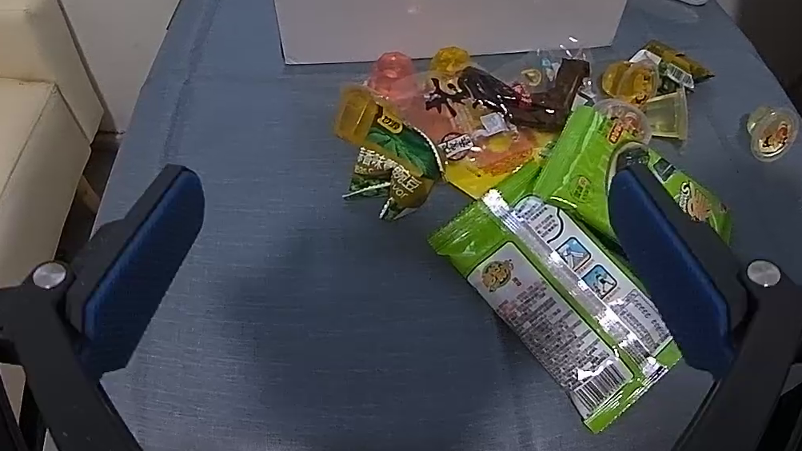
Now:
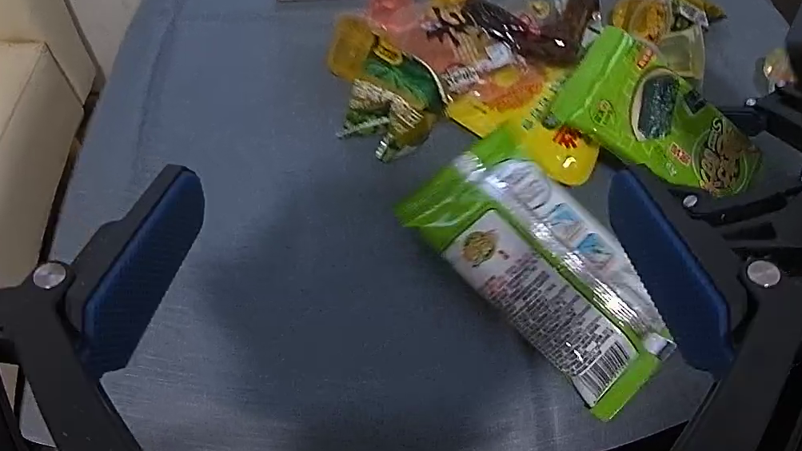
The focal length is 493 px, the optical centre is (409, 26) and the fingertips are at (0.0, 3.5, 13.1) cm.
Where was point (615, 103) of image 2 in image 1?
[591, 178]
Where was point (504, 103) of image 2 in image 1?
[498, 168]
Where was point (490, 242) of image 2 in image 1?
[505, 270]
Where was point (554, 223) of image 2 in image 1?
[565, 255]
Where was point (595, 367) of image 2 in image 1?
[589, 385]
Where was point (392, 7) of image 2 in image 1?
[394, 77]
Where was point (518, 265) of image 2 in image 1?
[529, 292]
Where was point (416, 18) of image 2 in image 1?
[417, 87]
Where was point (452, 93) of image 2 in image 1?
[449, 160]
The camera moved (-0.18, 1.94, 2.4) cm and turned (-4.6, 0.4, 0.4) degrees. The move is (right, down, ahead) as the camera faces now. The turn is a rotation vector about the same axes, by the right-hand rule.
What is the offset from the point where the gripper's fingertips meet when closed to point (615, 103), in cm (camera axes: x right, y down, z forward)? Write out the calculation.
Match in image 1: (591, 178)
Lens distortion: too large to triangulate
Depth by eye ≈ 24.7 cm
Right of the camera ≈ 11.1 cm
Down from the camera ≈ 4.2 cm
From the fingertips = (right, down, depth) − fingertips = (11.1, 4.2, 24.7) − (0.0, 3.5, 13.1) = (11.1, 0.7, 11.6) cm
Between the fingers? no
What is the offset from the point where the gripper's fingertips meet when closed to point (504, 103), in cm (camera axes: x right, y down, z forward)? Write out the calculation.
Match in image 1: (498, 168)
Lens distortion: too large to triangulate
Depth by eye ≈ 28.3 cm
Right of the camera ≈ 5.6 cm
Down from the camera ≈ 4.5 cm
From the fingertips = (right, down, depth) − fingertips = (5.6, 4.5, 28.3) − (0.0, 3.5, 13.1) = (5.6, 1.0, 15.2) cm
Between the fingers? no
